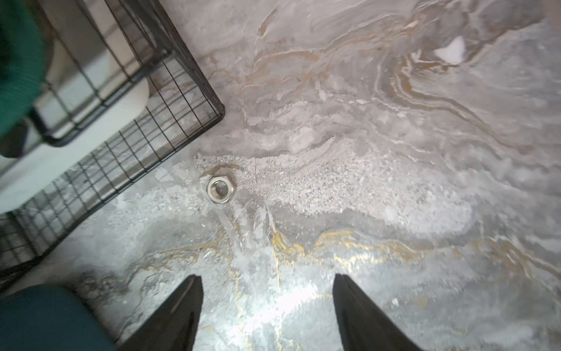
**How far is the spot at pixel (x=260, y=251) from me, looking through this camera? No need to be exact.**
roughly 174 mm

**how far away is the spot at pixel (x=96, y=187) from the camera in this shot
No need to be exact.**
roughly 179 mm

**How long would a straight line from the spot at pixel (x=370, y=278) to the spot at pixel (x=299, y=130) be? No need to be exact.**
roughly 134 mm

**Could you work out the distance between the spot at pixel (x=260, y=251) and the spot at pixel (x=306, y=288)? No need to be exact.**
roughly 51 mm

